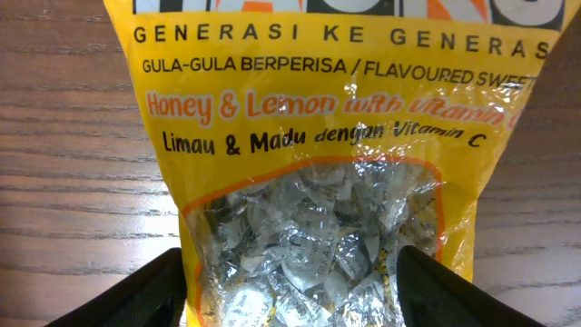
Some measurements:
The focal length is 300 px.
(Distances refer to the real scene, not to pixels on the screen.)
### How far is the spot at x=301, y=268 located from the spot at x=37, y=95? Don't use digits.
one hundred three millimetres

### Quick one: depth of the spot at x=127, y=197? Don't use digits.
one hundred nine millimetres

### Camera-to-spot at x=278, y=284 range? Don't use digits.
eighty-four millimetres

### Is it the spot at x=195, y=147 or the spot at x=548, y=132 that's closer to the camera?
the spot at x=195, y=147

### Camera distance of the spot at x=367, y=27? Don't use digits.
sixty-five millimetres

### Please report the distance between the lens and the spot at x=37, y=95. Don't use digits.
ninety-eight millimetres

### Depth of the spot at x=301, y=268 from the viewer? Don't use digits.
eighty-three millimetres

